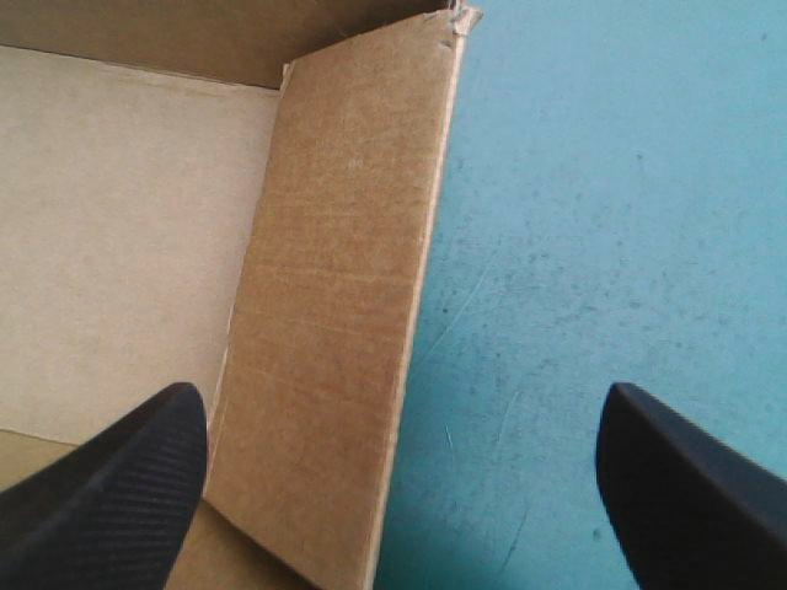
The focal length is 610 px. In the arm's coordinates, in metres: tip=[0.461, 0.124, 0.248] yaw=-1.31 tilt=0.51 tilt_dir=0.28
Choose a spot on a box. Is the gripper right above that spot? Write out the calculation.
Box: at (217, 230)
Spot straight below the gripper: (398, 411)
Error right in the image ≈ -0.087 m
Error up in the image ≈ 0.071 m
Image right, in the arm's axes = (cos(yaw), sin(yaw)) = (cos(-1.31), sin(-1.31)) = (0.258, -0.966)
Image up, in the arm's axes = (-sin(yaw), cos(yaw)) = (0.966, 0.258)
Move = error right × image right + error up × image up = -0.087 × (0.258, -0.966) + 0.071 × (0.966, 0.258) = (0.046, 0.102) m
Target = tip + move = (0.461, 0.124) + (0.046, 0.102) = (0.507, 0.226) m
Length of the move = √(0.046² + 0.102²) = 0.112 m
Lined up (within 0.02 m)? 0.112 ≥ 0.02, so no
